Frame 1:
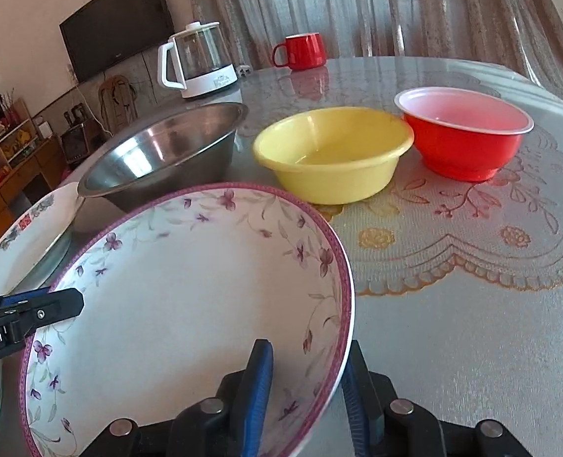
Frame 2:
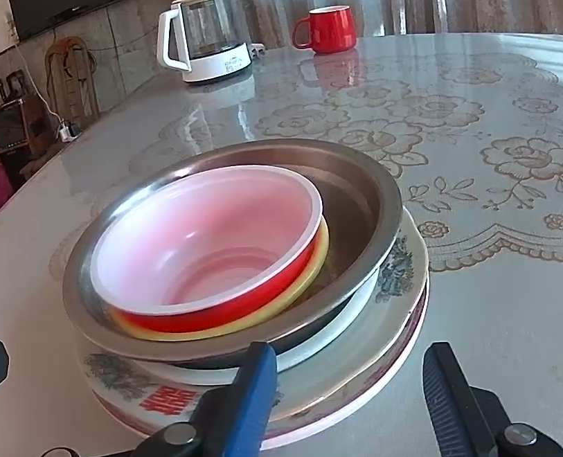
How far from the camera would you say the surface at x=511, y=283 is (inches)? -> Roughly 8.8 in from the viewpoint.
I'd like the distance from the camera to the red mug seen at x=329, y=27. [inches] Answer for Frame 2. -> Its depth is about 28.7 in.
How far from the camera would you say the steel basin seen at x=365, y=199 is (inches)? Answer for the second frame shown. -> Depth: 8.1 in.
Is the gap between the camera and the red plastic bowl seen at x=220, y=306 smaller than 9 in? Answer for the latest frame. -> Yes.
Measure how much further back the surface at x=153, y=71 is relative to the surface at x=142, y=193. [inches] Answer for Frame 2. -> The surface at x=153, y=71 is farther by 74.0 in.
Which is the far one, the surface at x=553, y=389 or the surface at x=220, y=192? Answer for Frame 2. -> The surface at x=220, y=192, I'd say.
